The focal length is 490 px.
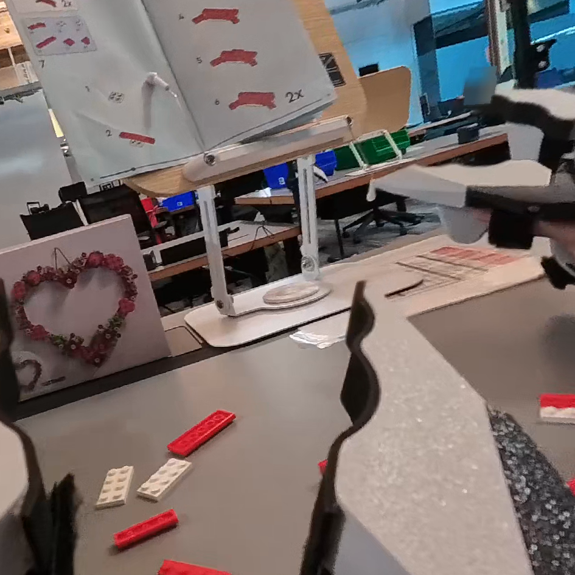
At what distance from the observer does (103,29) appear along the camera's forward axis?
16.31 inches

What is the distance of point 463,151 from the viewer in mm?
2074

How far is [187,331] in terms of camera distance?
53.0cm

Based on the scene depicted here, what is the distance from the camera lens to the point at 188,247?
1.737m

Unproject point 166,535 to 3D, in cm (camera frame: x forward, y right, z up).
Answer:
(22.1, -6.0, -12.1)

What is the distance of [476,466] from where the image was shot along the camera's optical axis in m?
0.083

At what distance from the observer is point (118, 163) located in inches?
15.29

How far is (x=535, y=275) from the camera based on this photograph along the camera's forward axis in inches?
18.81

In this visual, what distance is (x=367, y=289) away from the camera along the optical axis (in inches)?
5.22

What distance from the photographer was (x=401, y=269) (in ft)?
1.933
